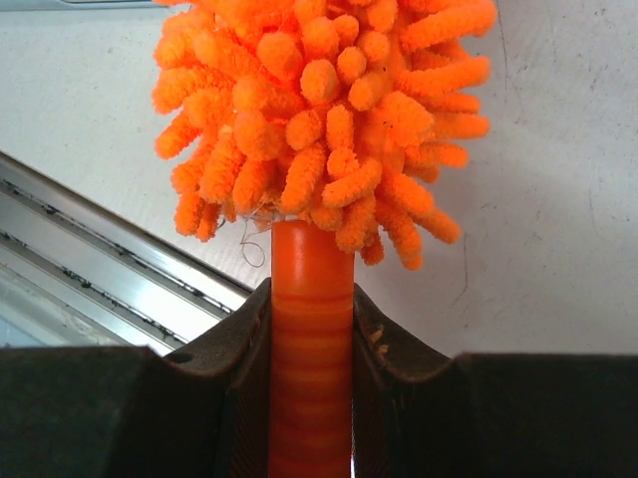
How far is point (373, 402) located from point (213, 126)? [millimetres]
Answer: 74
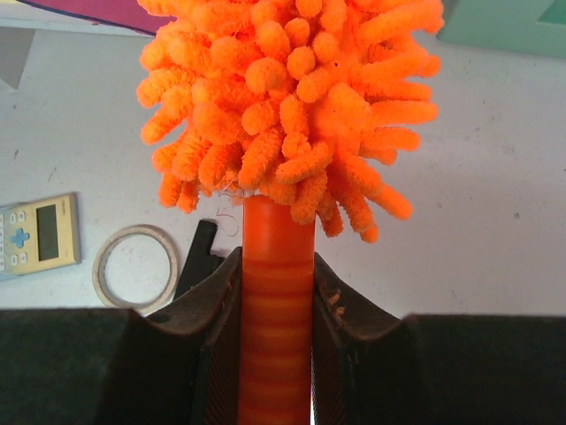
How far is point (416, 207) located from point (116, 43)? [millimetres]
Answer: 412
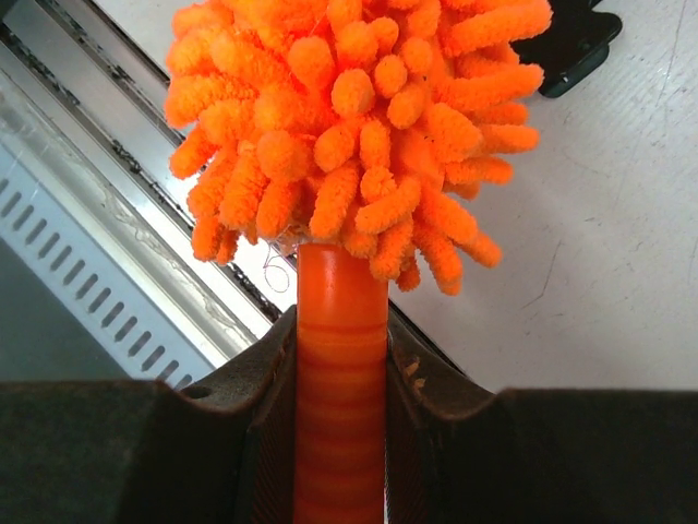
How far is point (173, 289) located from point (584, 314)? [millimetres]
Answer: 212
